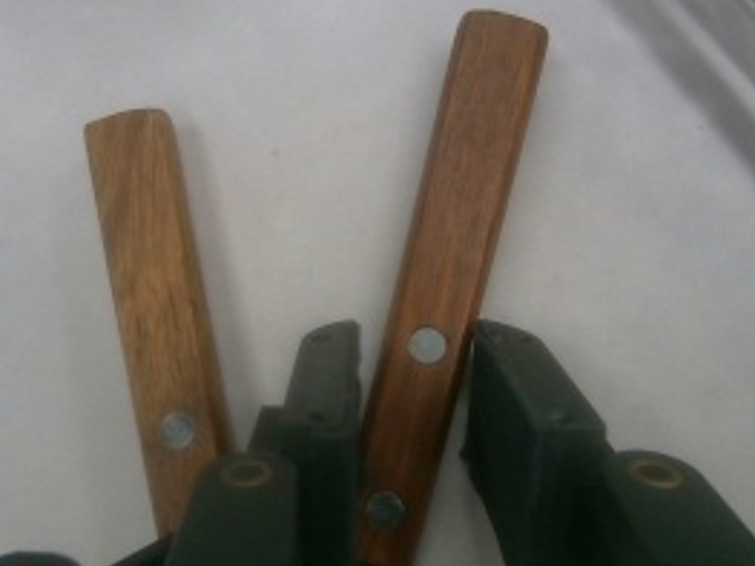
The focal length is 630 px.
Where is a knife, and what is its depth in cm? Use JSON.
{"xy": [440, 274], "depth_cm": 9.2}
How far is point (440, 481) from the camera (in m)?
0.109
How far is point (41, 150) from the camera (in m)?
0.126
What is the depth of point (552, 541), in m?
0.067
